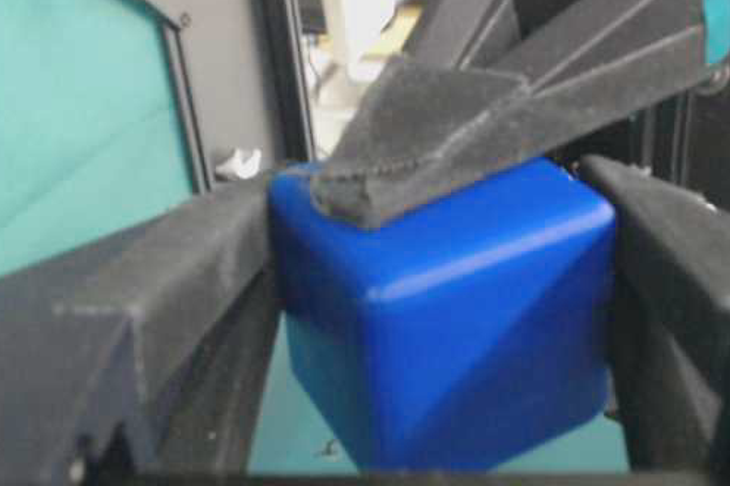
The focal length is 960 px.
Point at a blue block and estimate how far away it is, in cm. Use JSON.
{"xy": [451, 325], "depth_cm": 12.2}
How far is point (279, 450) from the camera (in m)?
0.637
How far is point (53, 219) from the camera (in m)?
0.522
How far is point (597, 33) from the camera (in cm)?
15.8
